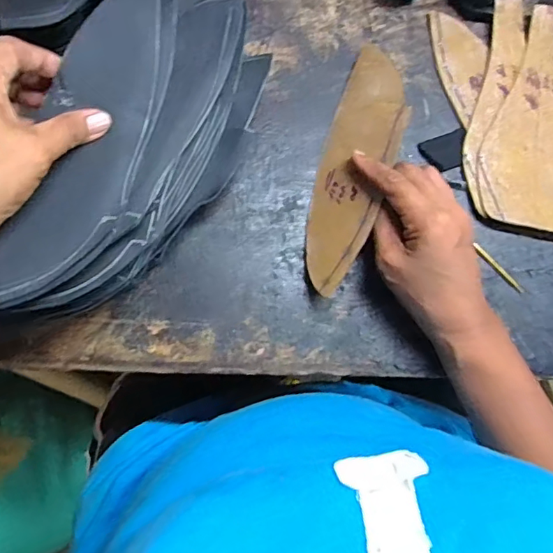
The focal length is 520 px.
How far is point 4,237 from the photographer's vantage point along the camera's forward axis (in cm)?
28.4

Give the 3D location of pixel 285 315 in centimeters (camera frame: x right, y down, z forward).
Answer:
(0.4, 2.4, 39.8)

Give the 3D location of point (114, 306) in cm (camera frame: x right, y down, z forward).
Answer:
(-12.4, 1.8, 38.7)

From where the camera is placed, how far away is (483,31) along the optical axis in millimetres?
454

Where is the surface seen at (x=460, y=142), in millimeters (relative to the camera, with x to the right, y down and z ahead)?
(150, -116, 430)

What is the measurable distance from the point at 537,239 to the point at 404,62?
185 millimetres

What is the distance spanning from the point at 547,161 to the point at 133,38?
0.341 m

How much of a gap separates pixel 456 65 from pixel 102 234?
13.33 inches

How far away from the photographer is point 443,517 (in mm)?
245

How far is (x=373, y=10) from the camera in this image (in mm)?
451

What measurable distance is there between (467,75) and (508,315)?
0.205 meters

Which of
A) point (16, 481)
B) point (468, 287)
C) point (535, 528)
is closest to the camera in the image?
point (535, 528)

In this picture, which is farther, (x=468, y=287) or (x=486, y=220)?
(x=486, y=220)

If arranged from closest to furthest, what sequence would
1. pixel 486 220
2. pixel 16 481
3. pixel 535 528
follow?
pixel 535 528 < pixel 486 220 < pixel 16 481

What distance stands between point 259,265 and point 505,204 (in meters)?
0.199

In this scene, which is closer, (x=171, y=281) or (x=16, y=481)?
(x=171, y=281)

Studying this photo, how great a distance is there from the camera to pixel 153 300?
1.279 ft

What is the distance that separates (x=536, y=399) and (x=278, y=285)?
18.6 centimetres

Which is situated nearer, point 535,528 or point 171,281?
point 535,528

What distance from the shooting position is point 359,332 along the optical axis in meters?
0.402

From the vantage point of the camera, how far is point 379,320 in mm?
406

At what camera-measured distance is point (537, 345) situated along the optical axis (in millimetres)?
413

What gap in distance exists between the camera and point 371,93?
1.361 ft
